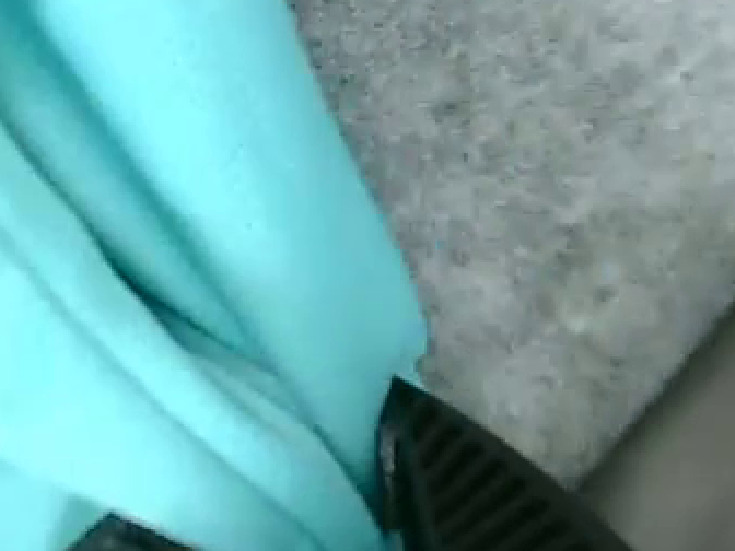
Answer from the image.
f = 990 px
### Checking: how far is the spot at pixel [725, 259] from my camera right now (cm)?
Around 20.0 cm.

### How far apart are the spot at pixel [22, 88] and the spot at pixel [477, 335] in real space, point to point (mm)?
Roughly 116 mm in a straight line.

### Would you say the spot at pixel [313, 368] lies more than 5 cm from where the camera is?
Yes

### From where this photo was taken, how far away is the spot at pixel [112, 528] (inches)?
Close to 4.1 in.

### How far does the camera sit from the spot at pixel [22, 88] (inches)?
4.5 in, roughly.

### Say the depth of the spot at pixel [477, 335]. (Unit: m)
Around 0.207 m.

